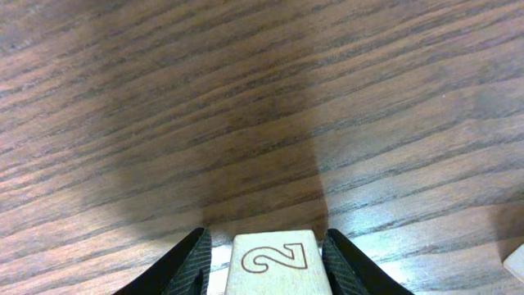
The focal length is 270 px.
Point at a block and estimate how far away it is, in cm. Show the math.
Pixel: (275, 265)
Opposite edges: (230, 262), (322, 262)
Size in the image = 322 - 230 = 92 px
Physical size ~ 2.7 cm
Depth = focal length * physical size / size in the image = 270 * 2.7 / 92 = 7.9 cm
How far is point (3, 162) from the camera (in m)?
0.092
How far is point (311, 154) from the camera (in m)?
0.090
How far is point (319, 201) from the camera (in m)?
0.095
